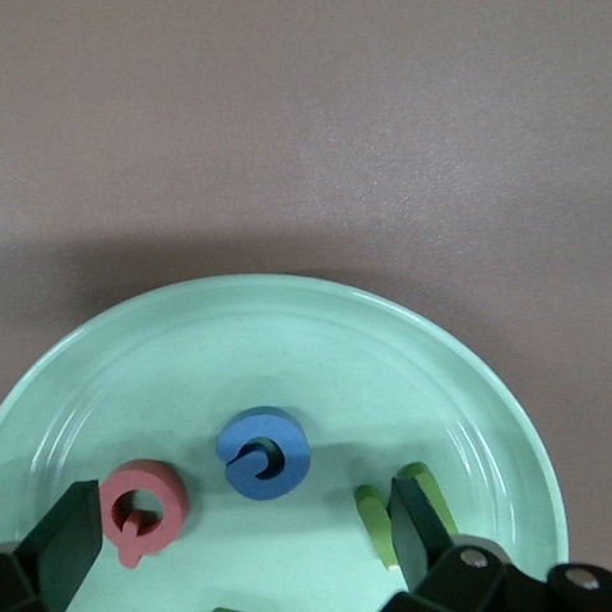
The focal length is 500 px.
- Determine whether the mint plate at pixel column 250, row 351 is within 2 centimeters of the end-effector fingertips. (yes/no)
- no
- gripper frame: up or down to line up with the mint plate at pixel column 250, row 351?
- up
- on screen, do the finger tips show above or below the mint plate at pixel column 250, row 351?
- below
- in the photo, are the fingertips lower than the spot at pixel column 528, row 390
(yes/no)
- yes
